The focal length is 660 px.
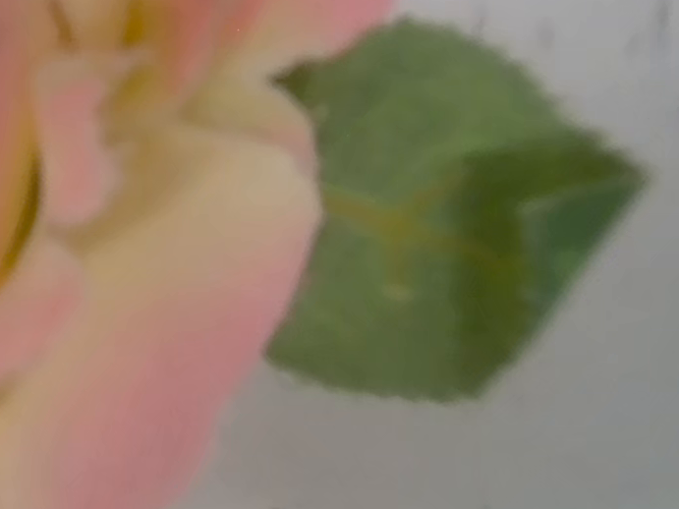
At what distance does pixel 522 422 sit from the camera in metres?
0.171

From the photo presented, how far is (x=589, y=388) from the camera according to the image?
176 millimetres

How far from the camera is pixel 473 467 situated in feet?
0.546

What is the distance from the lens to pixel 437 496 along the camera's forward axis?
0.163 metres

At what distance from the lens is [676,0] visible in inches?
8.20

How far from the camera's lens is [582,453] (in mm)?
172

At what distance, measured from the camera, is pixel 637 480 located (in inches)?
6.81
